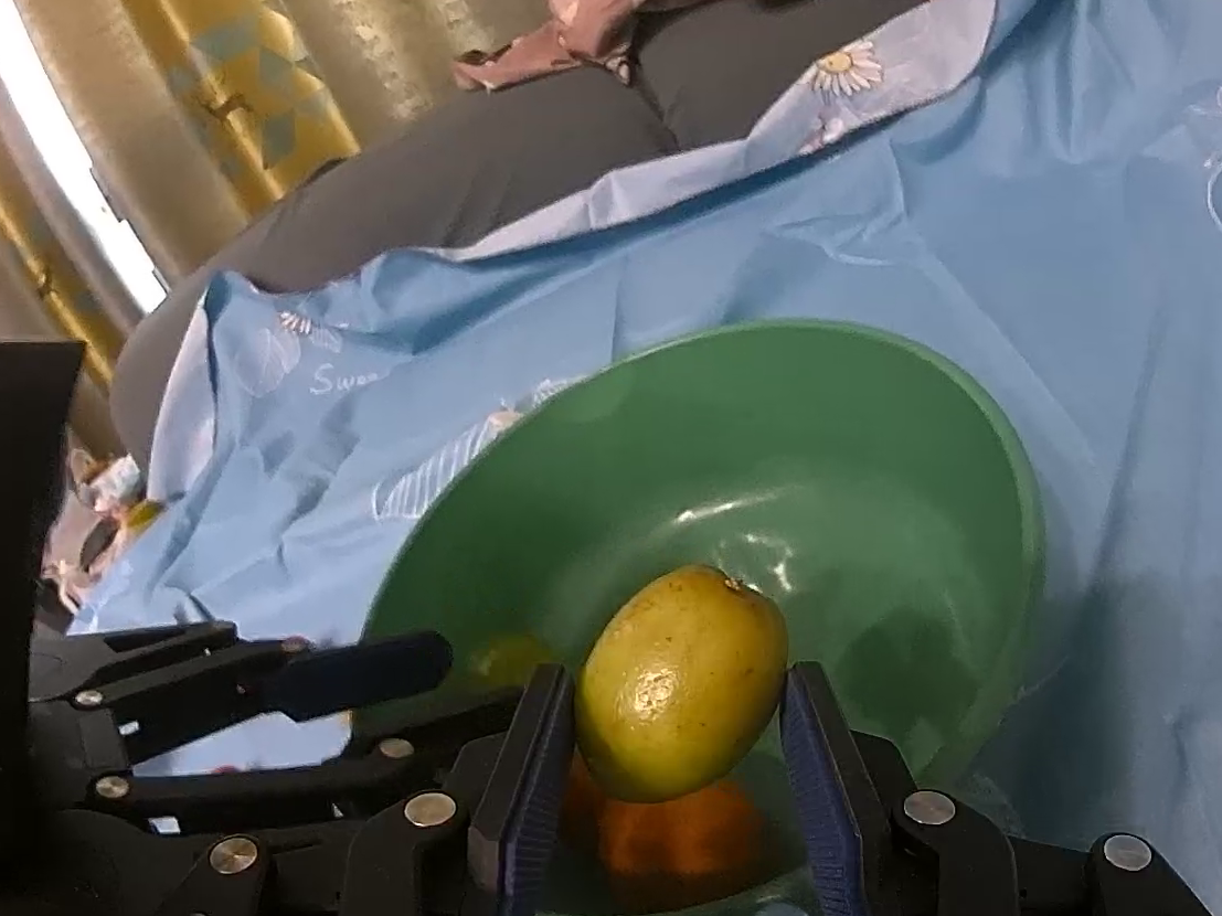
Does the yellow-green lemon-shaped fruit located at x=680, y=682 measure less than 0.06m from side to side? yes
